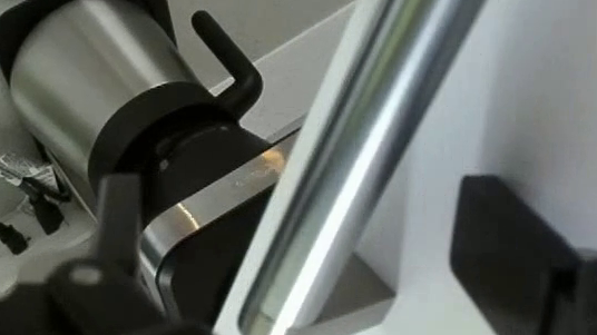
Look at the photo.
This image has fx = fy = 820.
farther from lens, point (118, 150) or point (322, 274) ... Point (118, 150).
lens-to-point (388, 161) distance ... 17 centimetres.
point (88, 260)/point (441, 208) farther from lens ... Point (441, 208).
